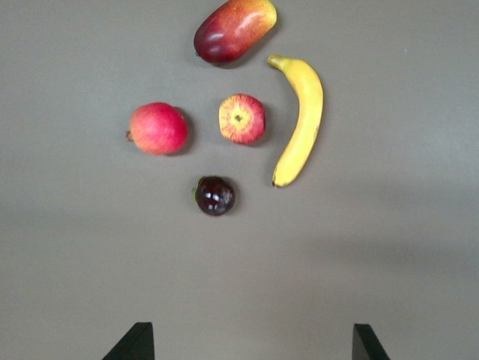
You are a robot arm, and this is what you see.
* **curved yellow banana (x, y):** (299, 118)
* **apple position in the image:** (242, 119)
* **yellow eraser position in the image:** no yellow eraser in view
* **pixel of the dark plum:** (215, 195)
